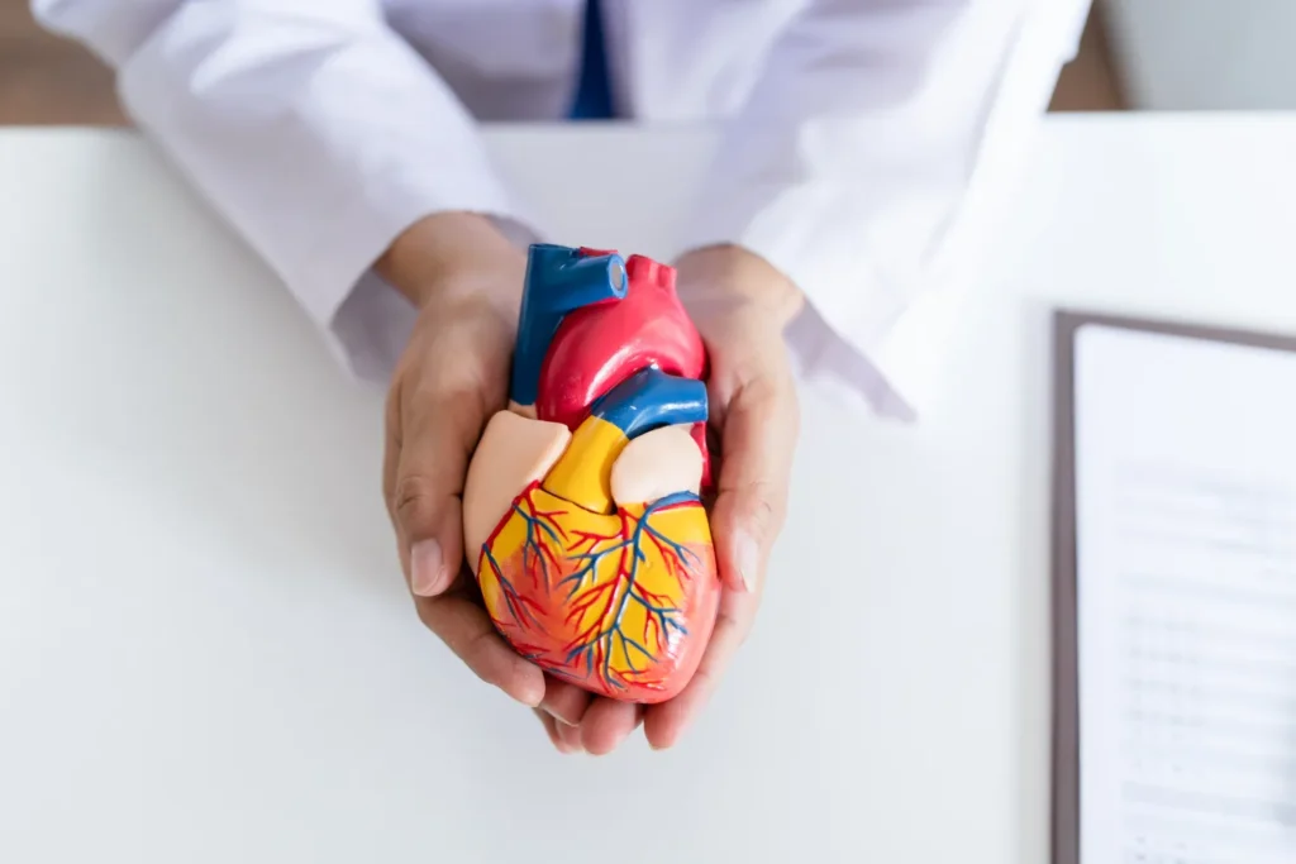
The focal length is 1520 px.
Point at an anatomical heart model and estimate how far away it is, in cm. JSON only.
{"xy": [600, 481], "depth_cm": 43.7}
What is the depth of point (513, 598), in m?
0.44
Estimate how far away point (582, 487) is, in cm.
43.4
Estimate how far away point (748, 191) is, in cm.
58.2
